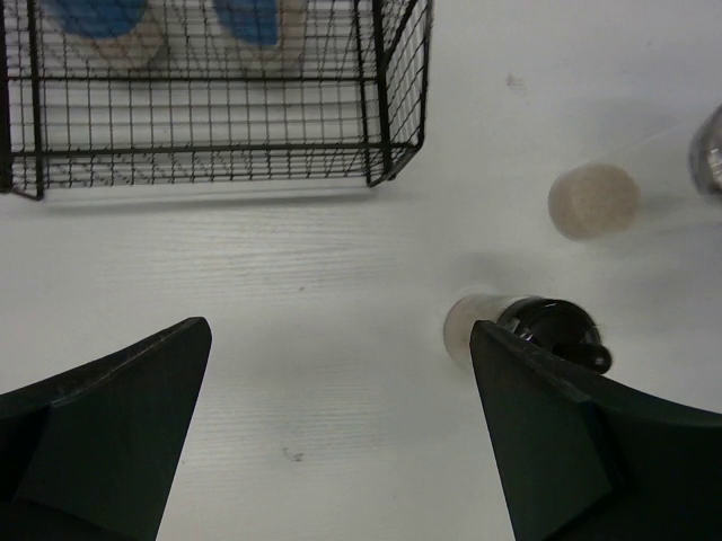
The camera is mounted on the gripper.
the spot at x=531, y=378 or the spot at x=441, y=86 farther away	The spot at x=441, y=86.
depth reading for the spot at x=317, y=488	33.9 cm.
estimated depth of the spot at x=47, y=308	31.7 cm.
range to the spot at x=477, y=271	36.4 cm.
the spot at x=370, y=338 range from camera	35.0 cm.
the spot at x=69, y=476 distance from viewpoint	7.9 cm.
